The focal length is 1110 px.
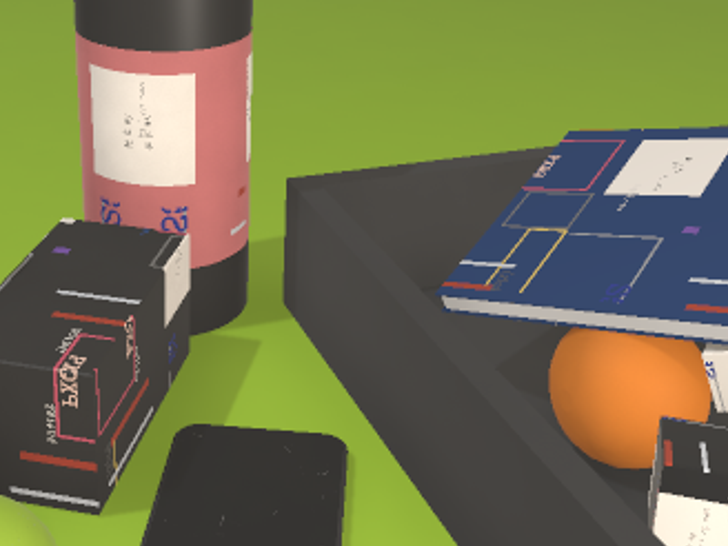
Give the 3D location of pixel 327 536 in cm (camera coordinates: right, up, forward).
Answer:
(-1.5, -10.2, 44.5)

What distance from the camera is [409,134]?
33.83 inches

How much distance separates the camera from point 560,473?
38.1cm

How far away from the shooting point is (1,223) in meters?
0.684

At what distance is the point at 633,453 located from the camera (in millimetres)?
475

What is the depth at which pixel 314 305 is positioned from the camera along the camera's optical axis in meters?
0.572

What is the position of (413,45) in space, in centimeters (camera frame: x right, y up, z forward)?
(4.9, 22.2, 107.3)

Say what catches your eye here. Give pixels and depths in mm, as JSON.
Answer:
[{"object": "box", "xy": [65, 365], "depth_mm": 429}]

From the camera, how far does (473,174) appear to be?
615mm

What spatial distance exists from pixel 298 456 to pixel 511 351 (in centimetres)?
14.7

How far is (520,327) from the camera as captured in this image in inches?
23.83

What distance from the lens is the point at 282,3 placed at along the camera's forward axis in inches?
46.90
